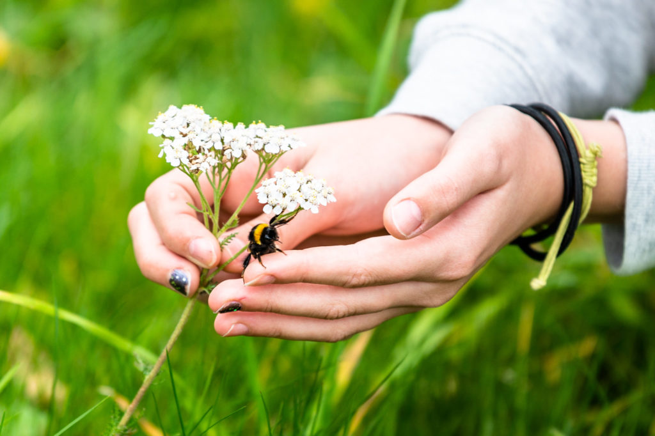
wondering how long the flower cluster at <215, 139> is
55 millimetres

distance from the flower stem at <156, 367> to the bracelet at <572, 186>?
187 millimetres

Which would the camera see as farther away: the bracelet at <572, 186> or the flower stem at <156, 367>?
the bracelet

